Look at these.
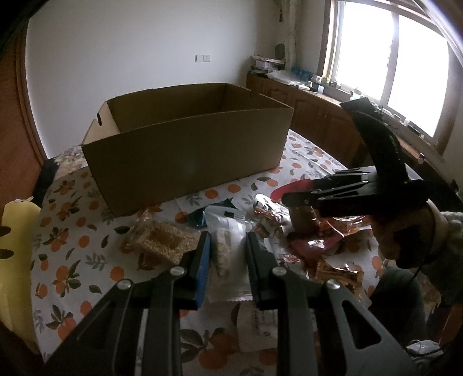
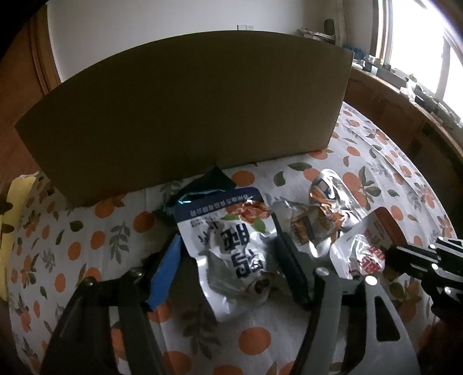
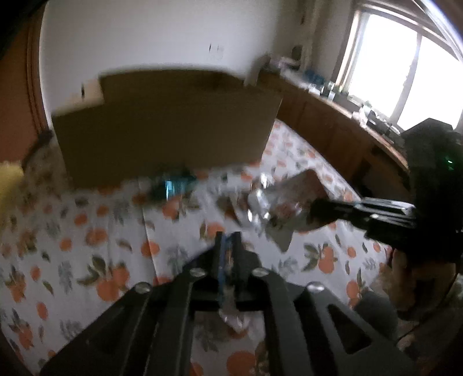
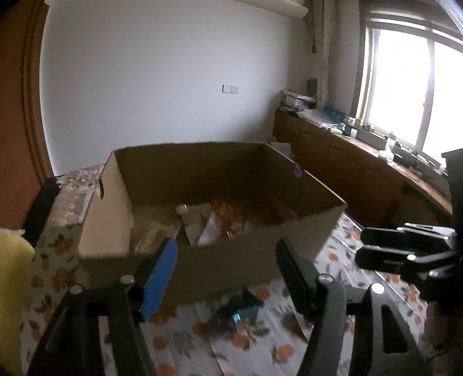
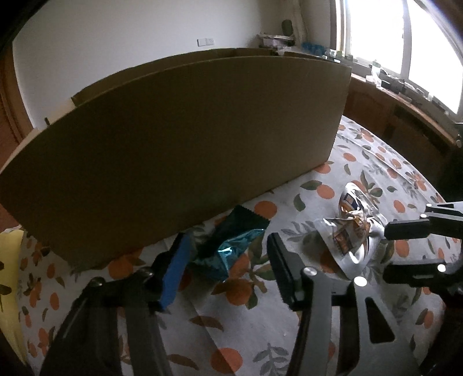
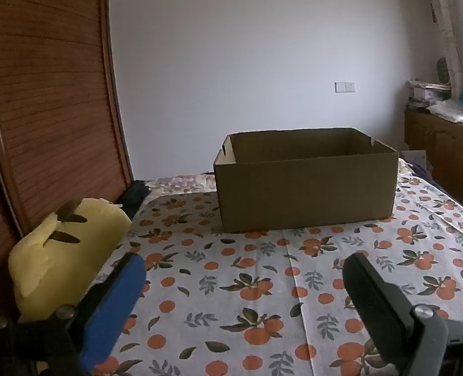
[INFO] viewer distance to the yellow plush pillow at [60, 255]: 0.505 m.
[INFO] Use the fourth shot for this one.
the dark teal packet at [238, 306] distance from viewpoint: 0.206 m.
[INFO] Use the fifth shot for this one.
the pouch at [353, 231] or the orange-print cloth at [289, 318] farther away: The pouch.
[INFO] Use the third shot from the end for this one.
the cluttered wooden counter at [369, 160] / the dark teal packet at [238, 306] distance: 1.413 m.
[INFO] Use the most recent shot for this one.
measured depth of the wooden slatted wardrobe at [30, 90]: 0.600 m.
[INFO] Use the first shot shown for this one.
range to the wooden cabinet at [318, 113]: 1.303 m.
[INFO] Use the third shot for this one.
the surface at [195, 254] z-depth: 0.178 m.
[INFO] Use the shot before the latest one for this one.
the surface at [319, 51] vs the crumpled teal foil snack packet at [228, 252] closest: The crumpled teal foil snack packet at [228, 252].
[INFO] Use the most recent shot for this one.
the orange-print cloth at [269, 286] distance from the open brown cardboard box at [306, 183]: 0.171 m.
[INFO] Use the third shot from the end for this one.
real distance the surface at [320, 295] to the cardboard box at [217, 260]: 0.112 m.
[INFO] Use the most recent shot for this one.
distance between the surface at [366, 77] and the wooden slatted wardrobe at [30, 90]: 2.272 m.
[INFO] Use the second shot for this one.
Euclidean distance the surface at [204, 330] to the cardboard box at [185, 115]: 0.146 m.
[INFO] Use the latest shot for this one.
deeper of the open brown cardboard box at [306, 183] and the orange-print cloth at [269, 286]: The open brown cardboard box.
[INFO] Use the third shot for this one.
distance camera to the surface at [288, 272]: 0.181 m.
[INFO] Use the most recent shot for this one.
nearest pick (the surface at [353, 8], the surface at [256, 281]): The surface at [256, 281].
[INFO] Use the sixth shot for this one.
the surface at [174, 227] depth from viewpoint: 0.495 m.
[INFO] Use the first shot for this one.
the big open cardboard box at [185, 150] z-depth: 0.214 m.
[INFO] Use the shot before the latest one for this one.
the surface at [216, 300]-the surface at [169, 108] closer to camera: The surface at [169, 108].
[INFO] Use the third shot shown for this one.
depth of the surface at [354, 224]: 0.125 m.
